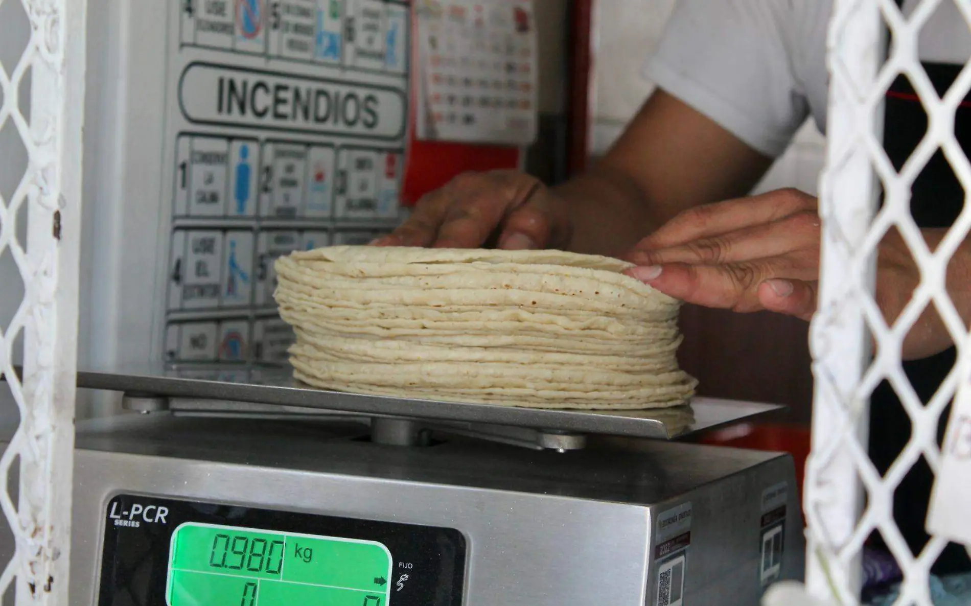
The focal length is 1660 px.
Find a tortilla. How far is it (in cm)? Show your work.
Location: (482, 327)
Edges: (281, 307), (677, 348)
Apparent size = sqrt((677 - 281)^2 + (348 - 307)^2) = 398 px
Real size: about 14.5 cm
Depth = focal length * real size / apparent size = 1660 * 14.5 / 398 = 60.5 cm
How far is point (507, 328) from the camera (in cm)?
60.2
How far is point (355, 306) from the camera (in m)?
0.620
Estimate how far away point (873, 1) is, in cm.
45.4
